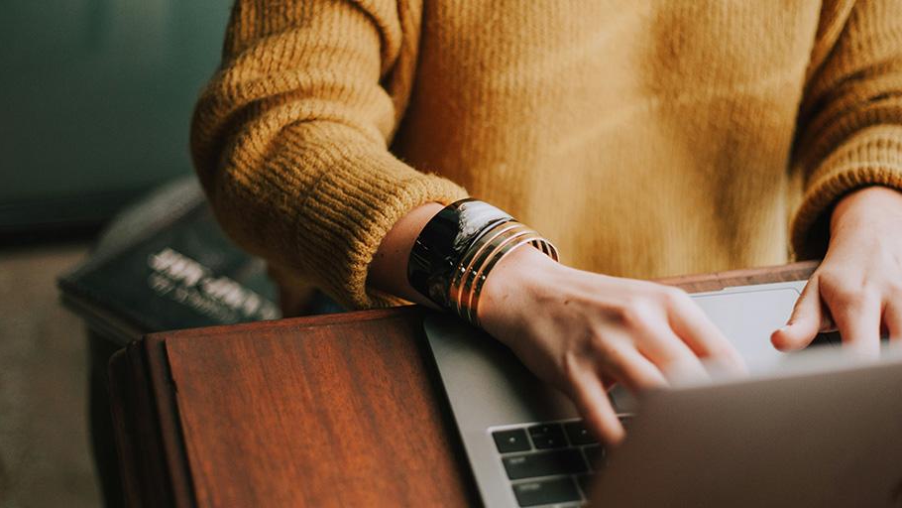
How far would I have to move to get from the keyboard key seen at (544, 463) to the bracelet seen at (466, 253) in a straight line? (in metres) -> About 0.128 metres
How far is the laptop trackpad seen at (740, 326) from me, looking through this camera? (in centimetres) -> About 66.9 centimetres
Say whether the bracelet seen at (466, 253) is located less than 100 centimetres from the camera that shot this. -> Yes
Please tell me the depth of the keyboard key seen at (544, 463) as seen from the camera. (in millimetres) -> About 582 millimetres
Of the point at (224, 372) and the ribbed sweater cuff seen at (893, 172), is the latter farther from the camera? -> Yes
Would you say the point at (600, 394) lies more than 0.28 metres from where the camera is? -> Yes
